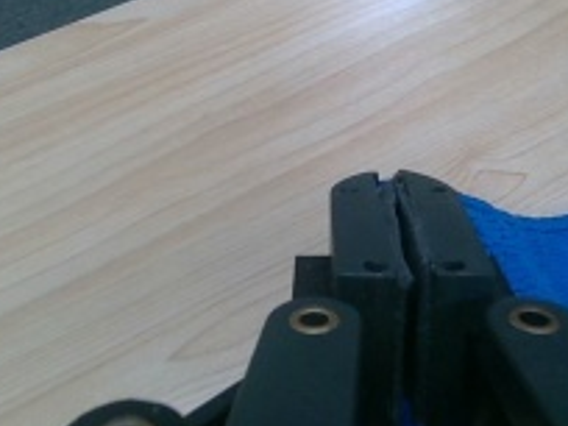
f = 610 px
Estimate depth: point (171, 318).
8.8 in

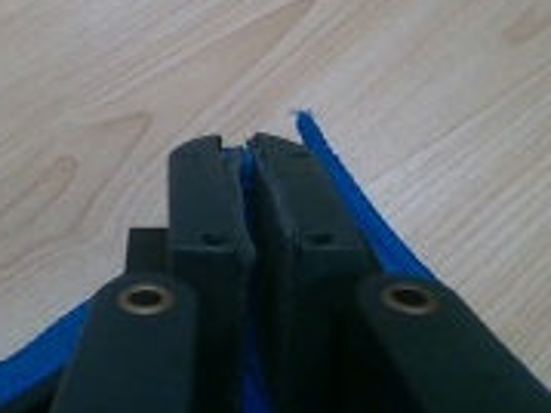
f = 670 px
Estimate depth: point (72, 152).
7.1 in

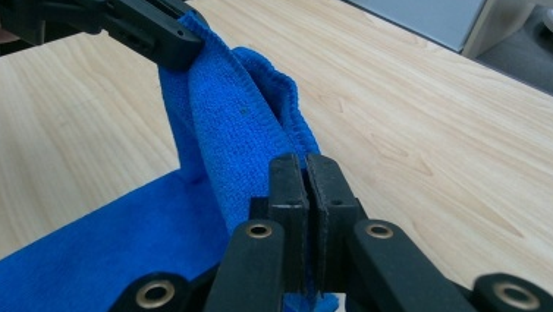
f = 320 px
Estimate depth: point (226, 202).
4.3 in

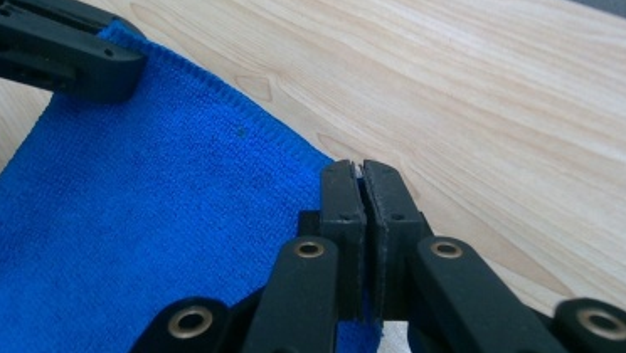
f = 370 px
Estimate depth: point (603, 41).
8.3 in

